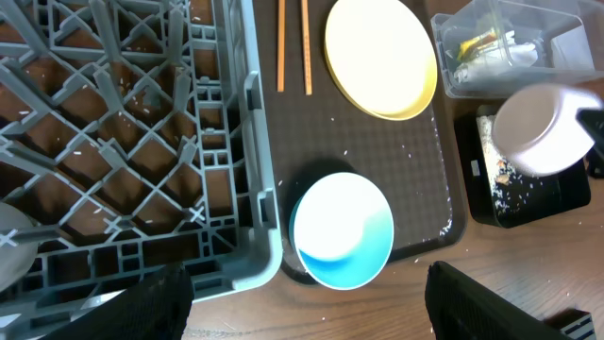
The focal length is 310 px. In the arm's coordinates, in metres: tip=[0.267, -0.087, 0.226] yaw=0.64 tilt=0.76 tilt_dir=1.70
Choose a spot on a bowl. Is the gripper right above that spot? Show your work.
Bowl: pixel (341, 220)
Spot straight below the gripper: (205, 244)
Offset right in the image ≈ 0.154 m
Offset up in the image ≈ 0.025 m
Image right, in the arm's axes = (cos(yaw), sin(yaw)) = (cos(0.64), sin(0.64)) = (0.802, 0.597)
Image up, in the arm's axes = (-sin(yaw), cos(yaw)) = (-0.597, 0.802)
Move = offset right × image right + offset up × image up = 0.154 × (0.802, 0.597) + 0.025 × (-0.597, 0.802) = (0.109, 0.112) m
Goal = tip + move = (0.267, -0.087) + (0.109, 0.112) = (0.376, 0.025) m
Distance to move = √(0.109² + 0.112²) = 0.156 m
Lined up (within 0.02 m)? 0.156 ≥ 0.02, so no
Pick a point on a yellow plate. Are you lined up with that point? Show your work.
Yellow plate: pixel (380, 57)
Spot straight below the gripper: (205, 244)
Offset right in the image ≈ 0.219 m
Offset up in the image ≈ 0.252 m
Image right, in the arm's axes = (cos(yaw), sin(yaw)) = (cos(0.64), sin(0.64)) = (0.802, 0.597)
Image up, in the arm's axes = (-sin(yaw), cos(yaw)) = (-0.597, 0.802)
Move = offset right × image right + offset up × image up = 0.219 × (0.802, 0.597) + 0.252 × (-0.597, 0.802) = (0.025, 0.333) m
Goal = tip + move = (0.267, -0.087) + (0.025, 0.333) = (0.292, 0.246) m
Distance to move = √(0.025² + 0.333²) = 0.334 m
Lined up (within 0.02 m)? 0.334 ≥ 0.02, so no
